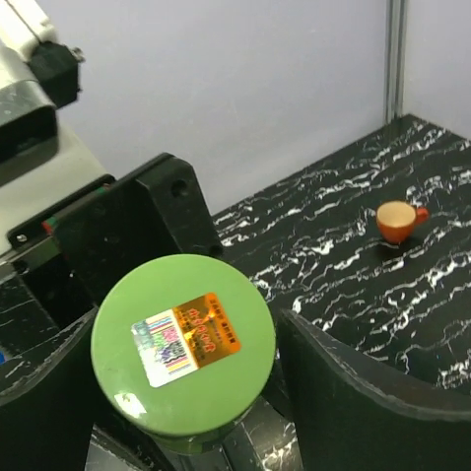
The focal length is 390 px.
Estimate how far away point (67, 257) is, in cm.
15.2
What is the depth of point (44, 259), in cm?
15.5
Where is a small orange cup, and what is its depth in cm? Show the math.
Position in the image: (397, 217)
Opposite edges: (381, 233), (411, 205)
Span in the image = √((411 - 381)² + (233 - 205)²) = 41 px
Actual span ≈ 6.7 cm
Depth = focal length × actual span / span in the image = 390 × 6.7 / 41 = 63.7 cm
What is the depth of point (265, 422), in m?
0.552
